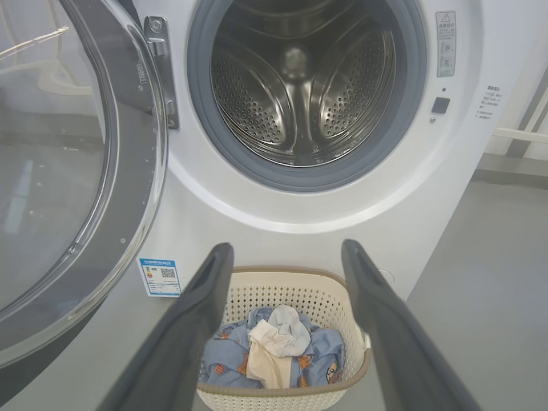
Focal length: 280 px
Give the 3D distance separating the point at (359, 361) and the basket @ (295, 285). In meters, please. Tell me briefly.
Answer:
The vector from the point at (359, 361) to the basket @ (295, 285) has a length of 0.171m.
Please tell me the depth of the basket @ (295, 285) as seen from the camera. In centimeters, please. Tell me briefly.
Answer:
The distance from the camera to the basket @ (295, 285) is 53.9cm.
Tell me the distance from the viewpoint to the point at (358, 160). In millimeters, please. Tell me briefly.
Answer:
From the lens, the point at (358, 160) is about 433mm away.
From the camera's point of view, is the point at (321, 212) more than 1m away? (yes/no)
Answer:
No
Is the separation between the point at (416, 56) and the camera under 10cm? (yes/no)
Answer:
No
